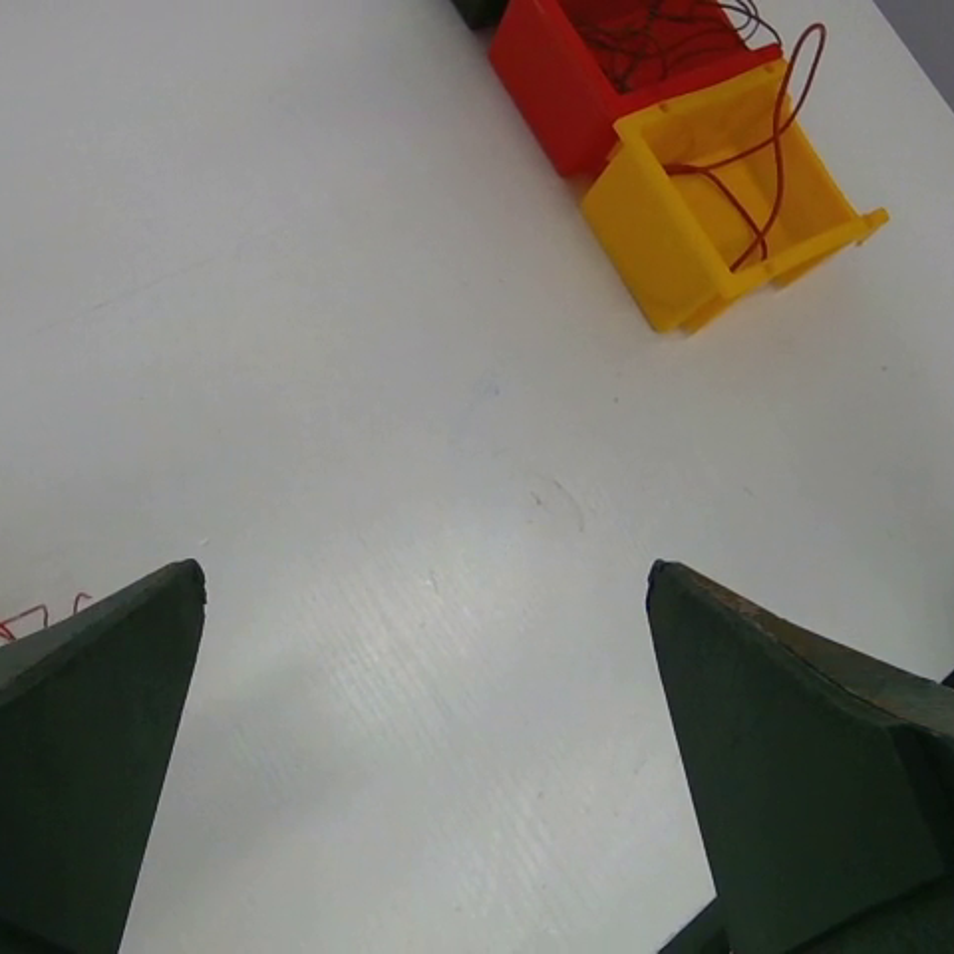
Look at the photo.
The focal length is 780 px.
How far away from the fingertips is the yellow plastic bin at (672, 233) (cm)? 36 centimetres.
Distance from the jaw tips to the red bin at (579, 64) along the approach axis (cm)? 38 centimetres.
The red bin at (579, 64): left or right of the hand? Right.
